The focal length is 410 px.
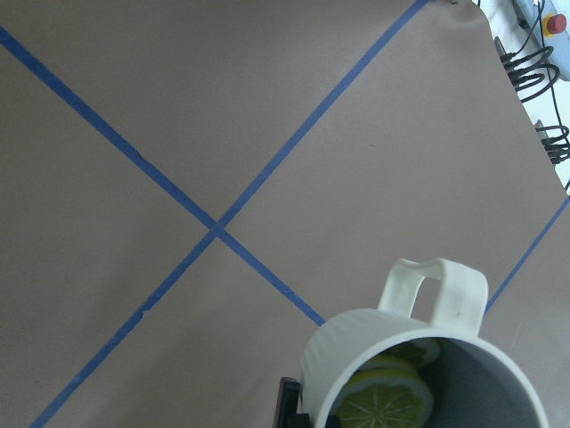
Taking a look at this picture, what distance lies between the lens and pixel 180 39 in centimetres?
36.1

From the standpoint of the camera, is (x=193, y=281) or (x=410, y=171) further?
(x=410, y=171)

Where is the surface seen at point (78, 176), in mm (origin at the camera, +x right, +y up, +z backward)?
(-172, 34, -345)

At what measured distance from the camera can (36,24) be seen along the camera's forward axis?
315mm

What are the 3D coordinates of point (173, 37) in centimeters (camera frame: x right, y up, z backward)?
(-9.7, 15.5, -35.8)

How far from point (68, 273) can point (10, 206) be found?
7.0 centimetres

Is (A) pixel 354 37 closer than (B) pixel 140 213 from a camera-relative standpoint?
No

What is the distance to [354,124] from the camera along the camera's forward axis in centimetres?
45.2

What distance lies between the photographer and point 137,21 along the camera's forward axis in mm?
344

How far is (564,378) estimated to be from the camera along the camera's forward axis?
0.73 meters

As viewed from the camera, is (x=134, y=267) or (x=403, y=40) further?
(x=403, y=40)

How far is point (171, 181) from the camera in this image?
37.9 cm

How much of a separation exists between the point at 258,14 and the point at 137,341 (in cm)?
32.7

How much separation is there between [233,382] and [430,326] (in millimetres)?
307

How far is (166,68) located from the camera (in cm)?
36.0

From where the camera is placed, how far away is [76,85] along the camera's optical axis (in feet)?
1.09

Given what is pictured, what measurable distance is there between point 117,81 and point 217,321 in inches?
9.60

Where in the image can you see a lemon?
(383, 404)
